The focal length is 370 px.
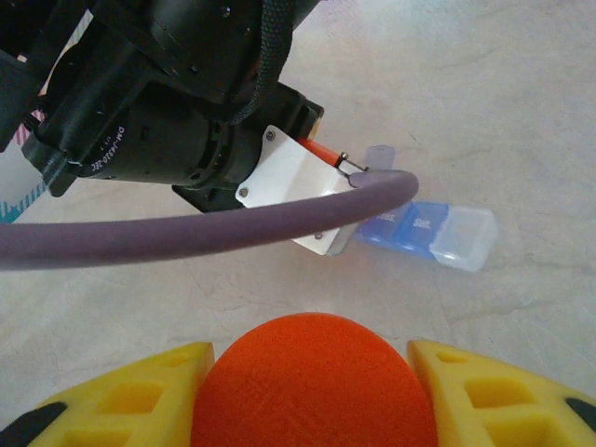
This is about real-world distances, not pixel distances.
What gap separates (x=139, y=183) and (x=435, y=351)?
1.583 feet

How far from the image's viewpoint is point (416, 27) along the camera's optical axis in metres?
0.454

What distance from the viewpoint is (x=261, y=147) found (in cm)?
22.5

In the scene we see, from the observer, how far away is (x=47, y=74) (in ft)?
0.454

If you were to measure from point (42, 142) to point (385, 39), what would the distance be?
17.20 inches

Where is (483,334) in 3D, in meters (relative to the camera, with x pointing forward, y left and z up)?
(0.233, -0.122, -0.070)

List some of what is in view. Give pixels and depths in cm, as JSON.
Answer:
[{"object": "blue box", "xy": [434, 233], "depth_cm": 25.2}]

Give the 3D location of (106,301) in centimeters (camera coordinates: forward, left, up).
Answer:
(38.3, 19.7, -8.1)

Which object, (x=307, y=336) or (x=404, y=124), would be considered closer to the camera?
(x=307, y=336)

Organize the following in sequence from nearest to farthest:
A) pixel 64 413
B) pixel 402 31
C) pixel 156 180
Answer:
1. pixel 64 413
2. pixel 156 180
3. pixel 402 31

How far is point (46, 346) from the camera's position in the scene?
0.378 m

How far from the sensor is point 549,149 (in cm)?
28.9

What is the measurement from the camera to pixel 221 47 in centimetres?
14.6

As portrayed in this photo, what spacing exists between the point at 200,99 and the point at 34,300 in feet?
1.316

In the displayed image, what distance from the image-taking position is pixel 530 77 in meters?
0.339

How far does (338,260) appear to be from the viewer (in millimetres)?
305

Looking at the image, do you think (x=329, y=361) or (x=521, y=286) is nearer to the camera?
(x=329, y=361)

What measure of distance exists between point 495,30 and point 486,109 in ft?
0.416
